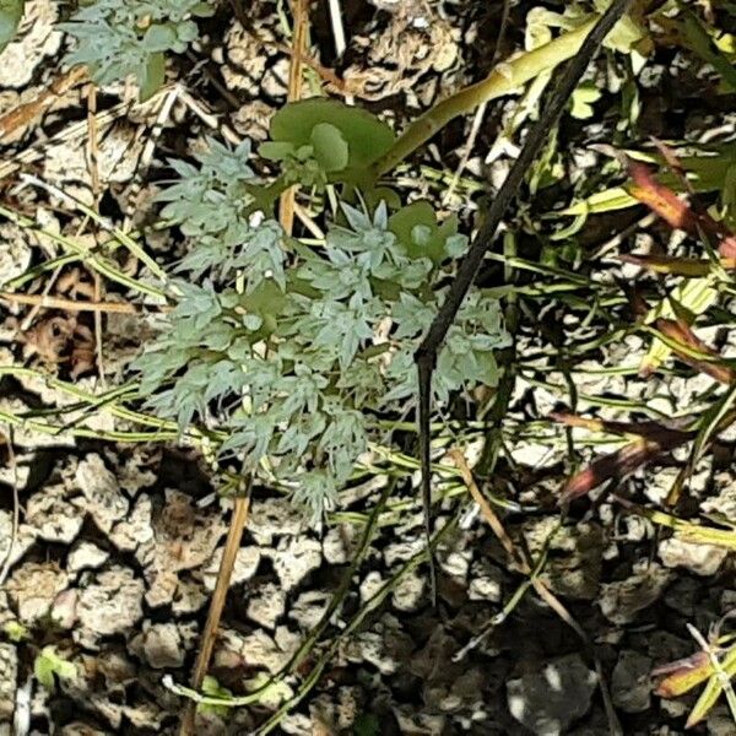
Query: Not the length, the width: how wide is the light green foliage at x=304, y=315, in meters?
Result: Around 0.080 metres.
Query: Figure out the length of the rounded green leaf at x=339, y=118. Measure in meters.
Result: Around 0.024 metres.
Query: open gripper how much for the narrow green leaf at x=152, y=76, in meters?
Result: Around 0.005 metres.
